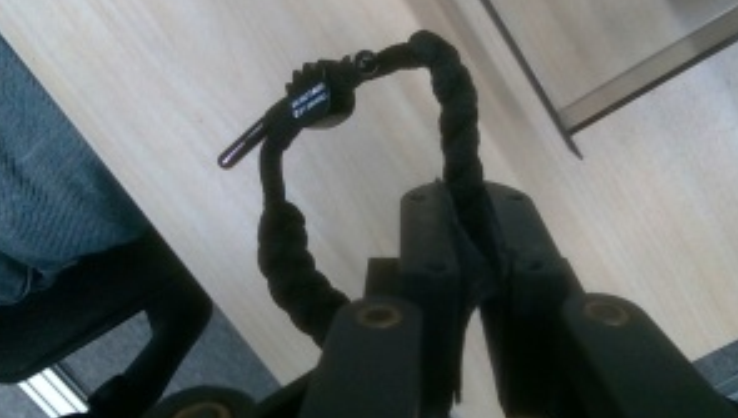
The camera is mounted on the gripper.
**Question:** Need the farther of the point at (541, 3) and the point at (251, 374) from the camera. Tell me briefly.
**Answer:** That's the point at (251, 374).

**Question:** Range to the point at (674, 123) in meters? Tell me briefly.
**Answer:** Maybe 0.172 m.

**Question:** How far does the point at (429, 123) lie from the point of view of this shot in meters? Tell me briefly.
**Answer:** I'd estimate 0.188 m.

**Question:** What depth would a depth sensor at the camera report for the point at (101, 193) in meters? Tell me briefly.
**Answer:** It's 0.269 m away.

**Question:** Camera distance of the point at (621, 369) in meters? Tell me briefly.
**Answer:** The point at (621, 369) sits about 0.059 m away.

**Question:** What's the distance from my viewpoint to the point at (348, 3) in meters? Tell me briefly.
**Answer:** Maybe 0.180 m.

